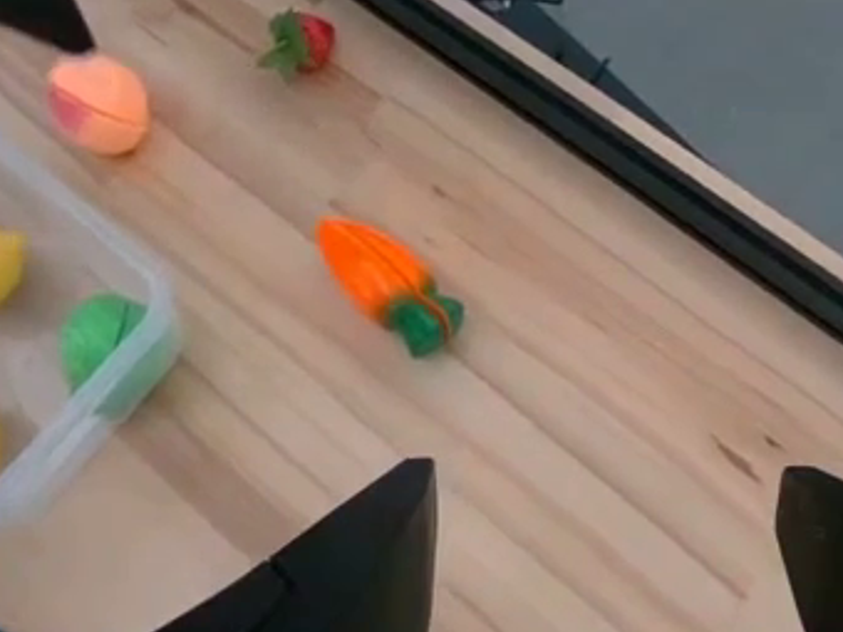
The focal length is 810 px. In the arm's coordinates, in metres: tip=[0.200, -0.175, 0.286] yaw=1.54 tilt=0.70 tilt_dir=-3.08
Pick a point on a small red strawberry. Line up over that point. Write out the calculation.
Small red strawberry: pixel (306, 33)
Spot straight below the gripper: (589, 602)
Error right in the image: about -0.152 m
Error up in the image: about 0.305 m
Image right, in the arm's axes = (cos(yaw), sin(yaw)) = (cos(1.54), sin(1.54)) = (0.031, 1.000)
Image up, in the arm's axes = (-sin(yaw), cos(yaw)) = (-1.000, 0.031)
Move = error right * image right + error up * image up = -0.152 * (0.031, 1.000) + 0.305 * (-1.000, 0.031) = (-0.310, -0.143) m
New position = tip + move = (0.200, -0.175) + (-0.310, -0.143) = (-0.110, -0.318) m
Distance to move = sqrt((-0.310)^2 + (-0.143)^2) = 0.341 m
Lined up before moving (within 0.02 m)? 0.341 >= 0.02, so no
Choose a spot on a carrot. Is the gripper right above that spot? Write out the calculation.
Carrot: pixel (388, 283)
Spot straight below the gripper: (589, 602)
Error right in the image: about -0.097 m
Error up in the image: about 0.150 m
Image right, in the arm's axes = (cos(yaw), sin(yaw)) = (cos(1.54), sin(1.54)) = (0.031, 1.000)
Image up, in the arm's axes = (-sin(yaw), cos(yaw)) = (-1.000, 0.031)
Move = error right * image right + error up * image up = -0.097 * (0.031, 1.000) + 0.150 * (-1.000, 0.031) = (-0.153, -0.092) m
New position = tip + move = (0.200, -0.175) + (-0.153, -0.092) = (0.047, -0.267) m
Distance to move = sqrt((-0.153)^2 + (-0.092)^2) = 0.179 m
Lined up (within 0.02 m)? 0.179 >= 0.02, so no
